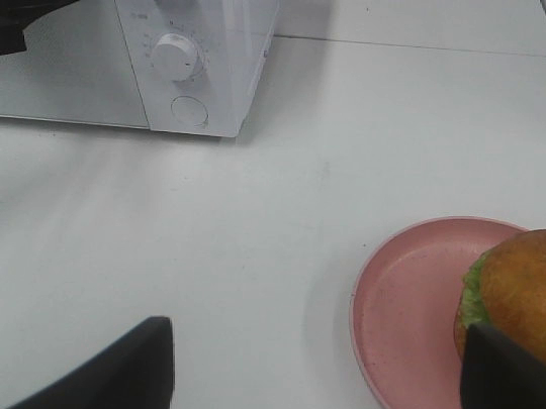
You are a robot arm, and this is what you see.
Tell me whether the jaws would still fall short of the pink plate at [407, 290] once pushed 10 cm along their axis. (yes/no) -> yes
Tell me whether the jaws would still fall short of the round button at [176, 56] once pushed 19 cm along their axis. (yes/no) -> yes
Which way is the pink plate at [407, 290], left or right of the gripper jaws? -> right
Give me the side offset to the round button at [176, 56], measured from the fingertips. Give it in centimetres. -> 11.7 cm to the left
